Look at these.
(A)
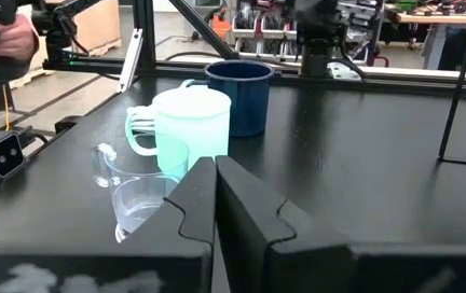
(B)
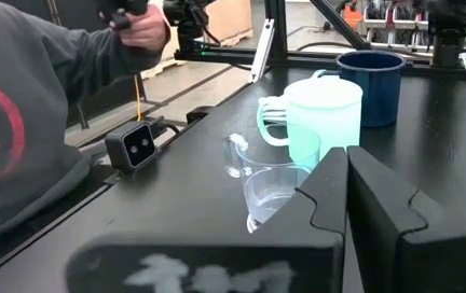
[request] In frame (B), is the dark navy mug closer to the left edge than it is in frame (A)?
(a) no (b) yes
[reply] a
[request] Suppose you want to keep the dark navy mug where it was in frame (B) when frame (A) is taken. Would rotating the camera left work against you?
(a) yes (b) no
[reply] b
